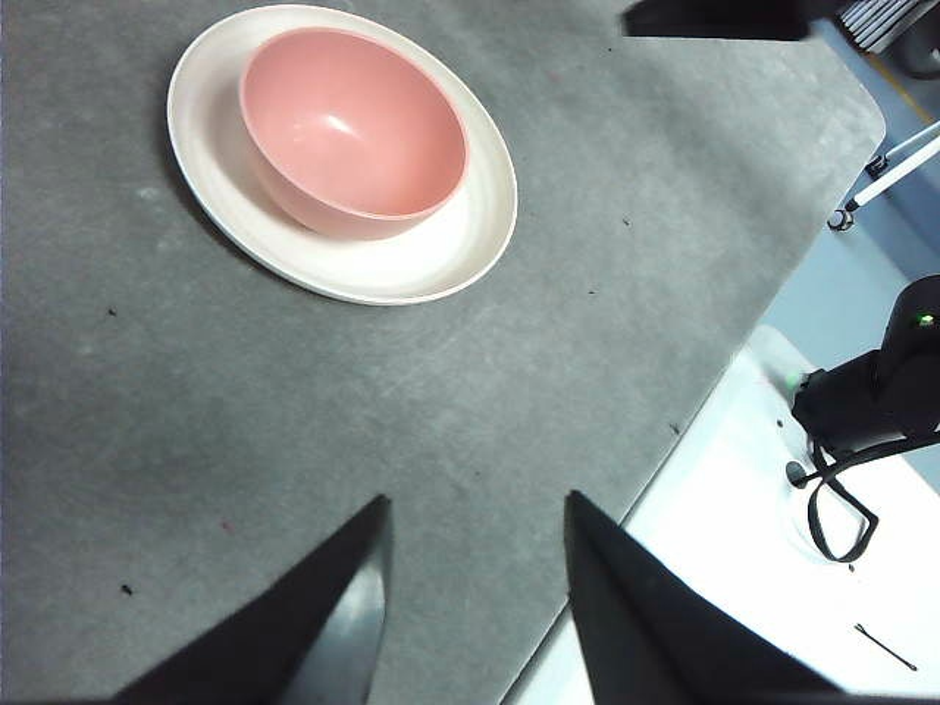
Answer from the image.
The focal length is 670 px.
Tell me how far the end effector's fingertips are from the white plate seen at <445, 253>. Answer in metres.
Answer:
approx. 0.299 m
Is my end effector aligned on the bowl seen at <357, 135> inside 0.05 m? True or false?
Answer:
false
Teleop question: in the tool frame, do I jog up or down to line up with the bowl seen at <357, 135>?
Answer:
up
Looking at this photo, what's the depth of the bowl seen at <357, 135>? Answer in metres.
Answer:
approx. 0.411 m
